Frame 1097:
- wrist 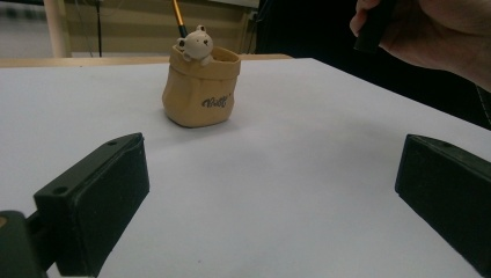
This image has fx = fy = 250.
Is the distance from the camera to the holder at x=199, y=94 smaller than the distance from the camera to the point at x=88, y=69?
Yep.

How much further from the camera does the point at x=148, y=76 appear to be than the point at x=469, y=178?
Just about 314 mm.

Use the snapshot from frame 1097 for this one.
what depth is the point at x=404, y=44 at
Close to 266 mm.

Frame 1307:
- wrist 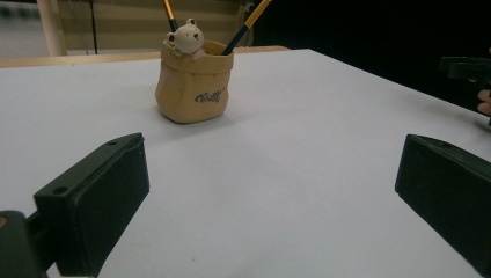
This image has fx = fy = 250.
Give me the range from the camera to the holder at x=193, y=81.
256 mm.

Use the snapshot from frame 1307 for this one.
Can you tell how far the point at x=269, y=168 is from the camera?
Roughly 243 mm.

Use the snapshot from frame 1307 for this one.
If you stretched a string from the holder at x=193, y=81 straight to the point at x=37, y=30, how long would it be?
Estimated: 3244 mm.

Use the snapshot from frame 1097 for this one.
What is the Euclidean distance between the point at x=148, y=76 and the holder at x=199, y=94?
Around 163 mm.

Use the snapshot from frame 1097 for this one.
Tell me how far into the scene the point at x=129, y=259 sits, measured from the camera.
149 mm, roughly.

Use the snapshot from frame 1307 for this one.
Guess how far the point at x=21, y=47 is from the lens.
I'd estimate 2111 mm.

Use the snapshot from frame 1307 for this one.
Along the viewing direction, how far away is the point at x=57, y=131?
The point at x=57, y=131 sits about 232 mm away.

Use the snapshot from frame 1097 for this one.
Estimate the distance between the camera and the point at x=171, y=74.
Around 272 mm.

